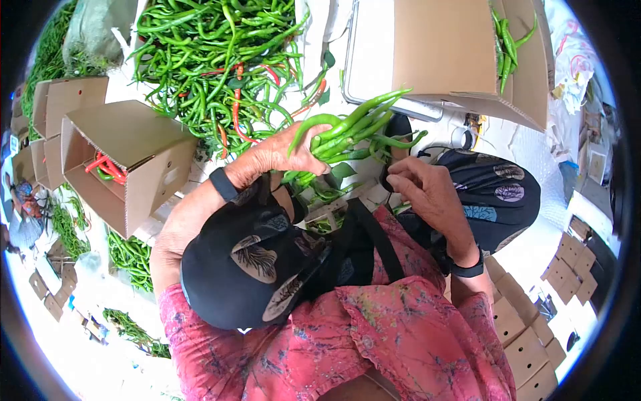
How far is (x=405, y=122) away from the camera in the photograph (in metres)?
0.56

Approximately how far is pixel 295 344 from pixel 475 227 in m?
0.32

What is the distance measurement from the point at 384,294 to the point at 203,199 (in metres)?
0.27

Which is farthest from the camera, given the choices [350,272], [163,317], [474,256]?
[350,272]

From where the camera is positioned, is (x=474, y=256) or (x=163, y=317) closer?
(x=163, y=317)

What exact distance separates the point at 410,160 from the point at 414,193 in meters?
0.05

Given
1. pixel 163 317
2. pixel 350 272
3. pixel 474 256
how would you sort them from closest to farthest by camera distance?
pixel 163 317, pixel 474 256, pixel 350 272

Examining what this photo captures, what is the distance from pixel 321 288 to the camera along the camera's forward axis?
291 millimetres

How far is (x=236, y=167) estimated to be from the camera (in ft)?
0.88

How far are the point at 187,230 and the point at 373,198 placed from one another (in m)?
0.56

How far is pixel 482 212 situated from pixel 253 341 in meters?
0.39

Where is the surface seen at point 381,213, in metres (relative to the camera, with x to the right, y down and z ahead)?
(0.143, 0.050, 0.411)

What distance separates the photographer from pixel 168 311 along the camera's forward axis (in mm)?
167

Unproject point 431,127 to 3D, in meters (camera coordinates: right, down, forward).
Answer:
(0.390, -0.204, 0.577)

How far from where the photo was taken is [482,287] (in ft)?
0.71

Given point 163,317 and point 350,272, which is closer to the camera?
point 163,317

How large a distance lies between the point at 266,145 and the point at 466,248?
0.31m

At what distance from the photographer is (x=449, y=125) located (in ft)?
1.86

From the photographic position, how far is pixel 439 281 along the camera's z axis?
1.015ft

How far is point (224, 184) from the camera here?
259mm

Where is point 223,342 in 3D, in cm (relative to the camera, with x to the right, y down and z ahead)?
(-10.1, 17.2, 16.7)

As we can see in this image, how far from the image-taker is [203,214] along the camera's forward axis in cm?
24.1
